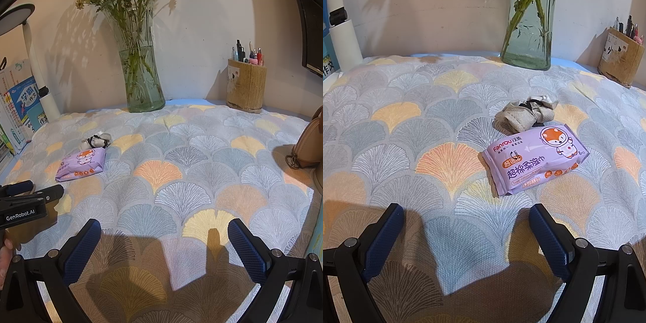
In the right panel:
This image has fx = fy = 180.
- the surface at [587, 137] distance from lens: 7 inches.
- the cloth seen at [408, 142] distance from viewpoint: 6 inches.
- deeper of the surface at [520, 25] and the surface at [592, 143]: The surface at [520, 25].
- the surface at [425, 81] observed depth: 8 inches.
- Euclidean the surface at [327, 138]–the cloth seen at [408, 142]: 4 inches.
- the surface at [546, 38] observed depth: 10 inches.
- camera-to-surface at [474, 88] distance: 8 inches.
